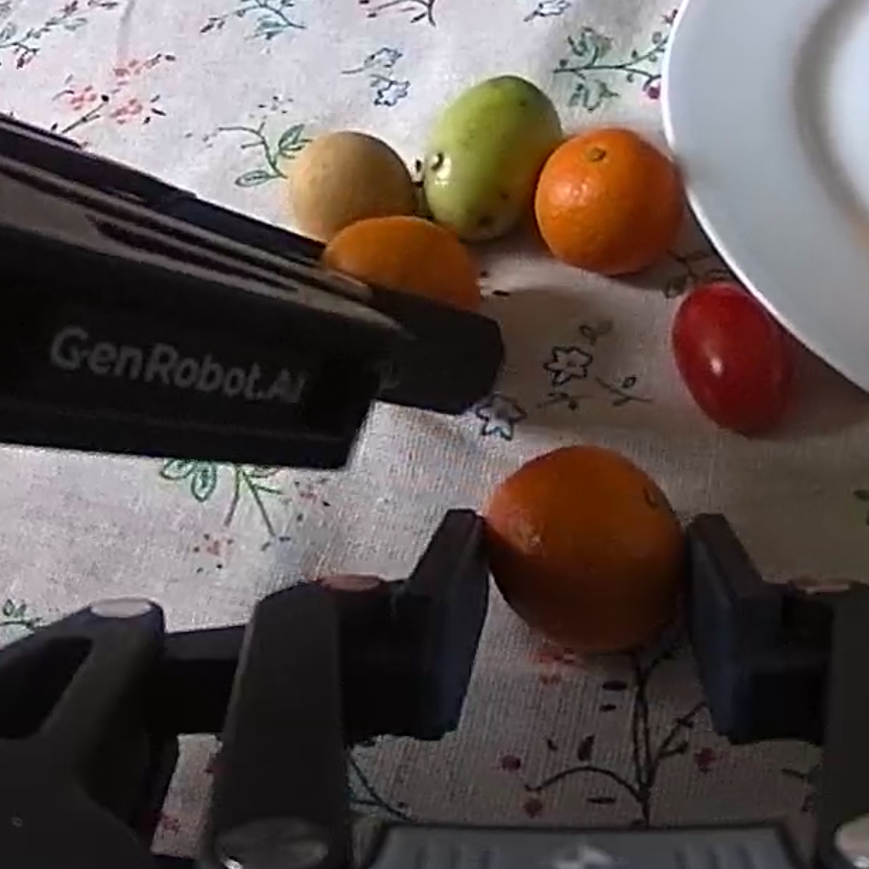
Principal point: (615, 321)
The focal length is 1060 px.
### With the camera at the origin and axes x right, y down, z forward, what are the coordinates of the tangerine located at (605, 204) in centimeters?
[0.5, -1.6, 19.7]

